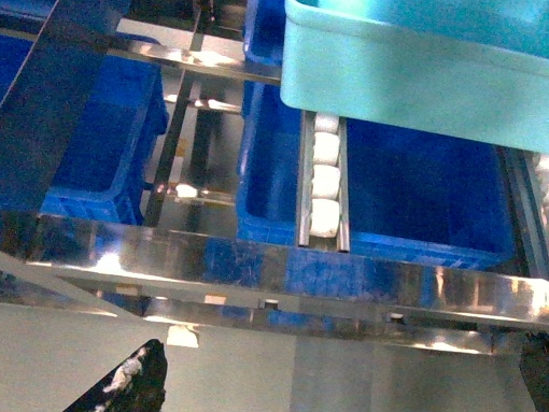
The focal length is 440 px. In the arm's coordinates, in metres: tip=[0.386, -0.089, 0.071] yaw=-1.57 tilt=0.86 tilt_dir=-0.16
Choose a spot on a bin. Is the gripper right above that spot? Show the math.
Bin: pixel (463, 52)
Where the gripper would land: (247, 389)
Error right in the image ≈ 0.131 m
Error up in the image ≈ 0.223 m
Image right, in the arm's axes = (cos(yaw), sin(yaw)) = (cos(-1.57), sin(-1.57)) = (0.001, -1.000)
Image up, in the arm's axes = (-sin(yaw), cos(yaw)) = (1.000, 0.001)
Move = error right × image right + error up × image up = 0.131 × (0.001, -1.000) + 0.223 × (1.000, 0.001) = (0.223, -0.131) m
New position = tip + move = (0.386, -0.089) + (0.223, -0.131) = (0.609, -0.220) m
Length of the move = √(0.223² + (-0.131)²) = 0.259 m
Lined up (within 0.02 m)? 0.259 ≥ 0.02, so no
